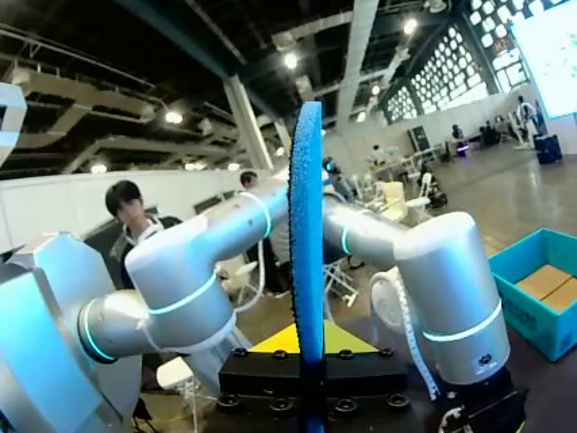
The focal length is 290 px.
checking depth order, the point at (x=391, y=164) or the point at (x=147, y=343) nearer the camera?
The point at (x=147, y=343).
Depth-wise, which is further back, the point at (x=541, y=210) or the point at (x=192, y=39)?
The point at (x=192, y=39).
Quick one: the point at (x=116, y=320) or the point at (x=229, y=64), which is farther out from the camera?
The point at (x=229, y=64).
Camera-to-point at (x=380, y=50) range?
6.55 m.
